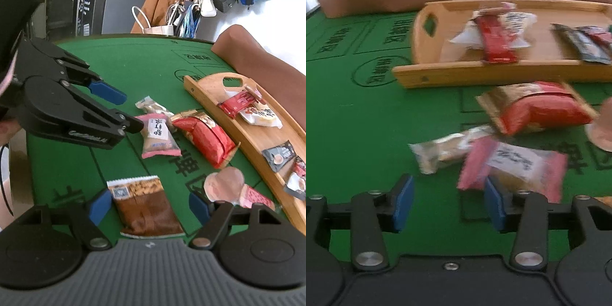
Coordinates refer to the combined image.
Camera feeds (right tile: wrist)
- how far is it the pink-edged packet located at [516, 171] to the spot at pixel [428, 10]
I need it in inches. Reply in plain English.
- The distance from the pink-edged packet located at [516, 171] to the spot at pixel [428, 10] is 12.2 in.
- how far is it the spot at pixel [389, 86] to the pale bar located at [445, 152]
I need it in inches. Reply in plain English.
- The distance from the spot at pixel [389, 86] to the pale bar located at [445, 152] is 5.5 in.
- how far is it the spot at pixel [479, 74] to the spot at pixel [591, 155]
I need it in inches. Reply in plain English.
- The distance from the spot at pixel [479, 74] to the spot at pixel [591, 155] is 5.3 in.
- how far is it the spot at pixel [527, 99] to the spot at pixel [488, 263]
I need it in inches. Reply in plain English.
- The distance from the spot at pixel [527, 99] to the spot at pixel [488, 263] is 6.3 in.
- Is the pink-edged packet located at [516, 171] in front of the spot at pixel [479, 74], as seen from the camera? (Y/N)
- Y.
- The spot at pixel [488, 263] or the spot at pixel [527, 99]: which one is farther away from the camera? Reply in plain English.
- Measured from the camera, the farther of the spot at pixel [488, 263] and the spot at pixel [527, 99] is the spot at pixel [527, 99].
- Which sits further from the lens, the spot at pixel [428, 10] or the pale bar located at [445, 152]? Reply in plain English.
- Of the pale bar located at [445, 152] and the spot at pixel [428, 10], the more distant from the viewpoint is the spot at pixel [428, 10].
